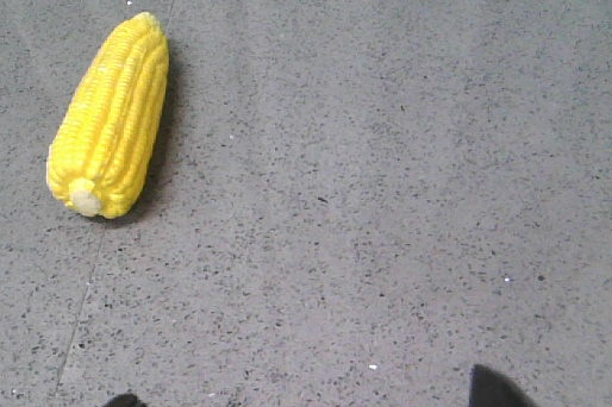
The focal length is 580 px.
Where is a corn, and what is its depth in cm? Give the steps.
Location: (99, 154)
Endpoints: (72, 103), (157, 124)
Span in the image = √((157 - 72)² + (124 - 103)²) = 88 px
True span ≈ 4.9 cm
Depth = focal length × true span / span in the image = 580 × 4.9 / 88 = 32.3 cm
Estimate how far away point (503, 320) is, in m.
0.288
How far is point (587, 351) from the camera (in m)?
0.276
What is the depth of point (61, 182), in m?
0.308
